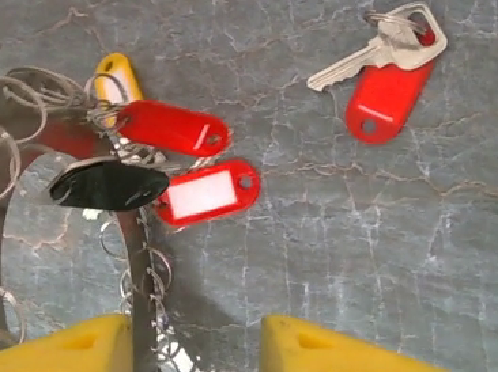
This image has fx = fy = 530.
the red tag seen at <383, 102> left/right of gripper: right
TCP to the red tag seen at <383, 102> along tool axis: 12.0 cm
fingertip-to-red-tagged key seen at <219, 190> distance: 13.3 cm
